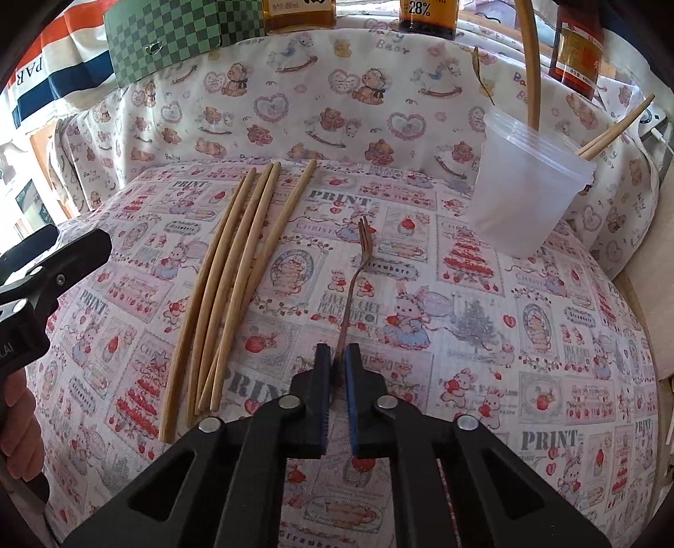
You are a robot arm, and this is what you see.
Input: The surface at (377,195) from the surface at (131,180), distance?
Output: 391 mm
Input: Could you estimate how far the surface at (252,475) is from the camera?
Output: 47 mm
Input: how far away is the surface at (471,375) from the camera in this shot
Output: 124 mm
